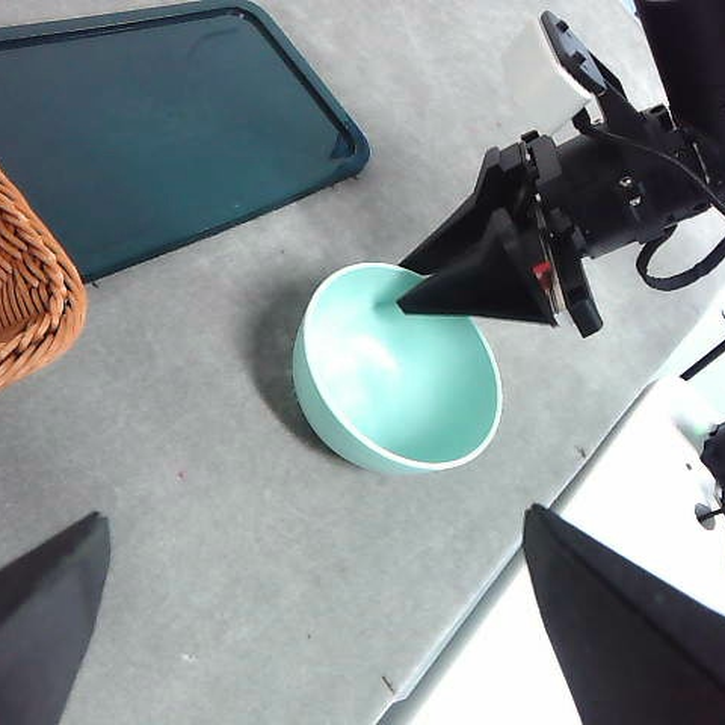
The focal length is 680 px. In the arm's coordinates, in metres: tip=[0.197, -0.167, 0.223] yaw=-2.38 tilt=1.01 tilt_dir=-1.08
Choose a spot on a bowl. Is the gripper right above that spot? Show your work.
Bowl: at (396, 388)
Spot straight below the gripper: (126, 697)
Offset right in the picture ~ 0.132 m
Offset up in the picture ~ 0.176 m
Picture right, in the arm's axes = (cos(yaw), sin(yaw)) = (cos(-2.38), sin(-2.38)) = (-0.724, -0.690)
Picture up, in the arm's axes = (-sin(yaw), cos(yaw)) = (0.690, -0.724)
Move = offset right * picture right + offset up * picture up = 0.132 * (-0.724, -0.690) + 0.176 * (0.690, -0.724) = (0.026, -0.219) m
Goal = tip + move = (0.197, -0.167) + (0.026, -0.219) = (0.223, -0.386) m
Distance to move = sqrt(0.026**2 + (-0.219)**2) = 0.221 m
Lined up (within 0.02 m)? 0.221 >= 0.02, so no
